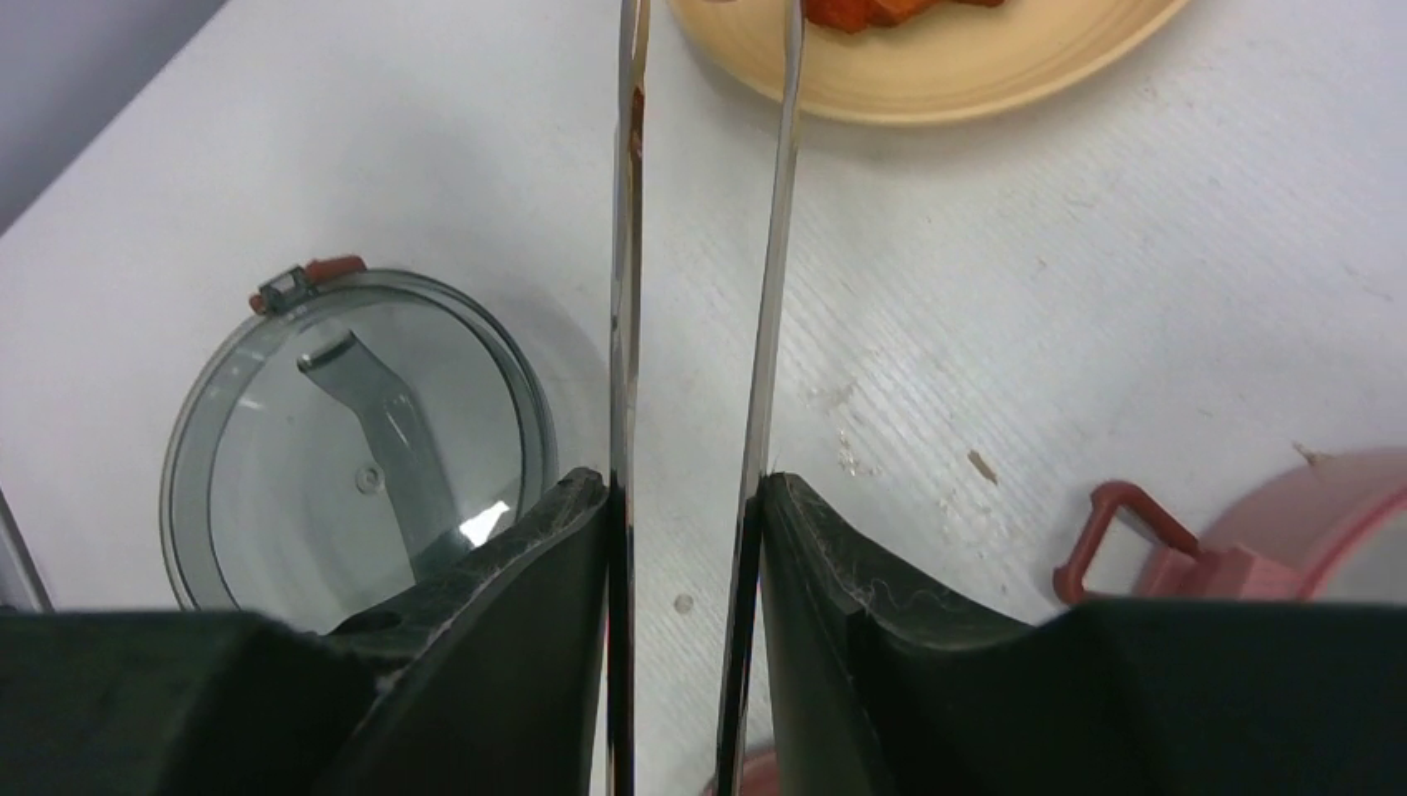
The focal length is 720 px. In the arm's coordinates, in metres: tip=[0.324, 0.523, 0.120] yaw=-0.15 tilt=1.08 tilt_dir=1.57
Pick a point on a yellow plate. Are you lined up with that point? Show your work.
Yellow plate: at (969, 62)
Going straight down, the gripper lands at: (767, 504)
Error right in the image ≈ 0.074 m
Error up in the image ≈ 0.150 m
Image right, in the arm's axes = (cos(yaw), sin(yaw)) = (cos(-0.15), sin(-0.15)) = (0.989, -0.149)
Image up, in the arm's axes = (-sin(yaw), cos(yaw)) = (0.149, 0.989)
Move = error right · image right + error up · image up = 0.074 · (0.989, -0.149) + 0.150 · (0.149, 0.989) = (0.096, 0.137) m
Goal = tip + move = (0.324, 0.523) + (0.096, 0.137) = (0.420, 0.660) m
Distance to move = √(0.096² + 0.137²) = 0.167 m
Lined up (within 0.02 m)? 0.167 ≥ 0.02, so no
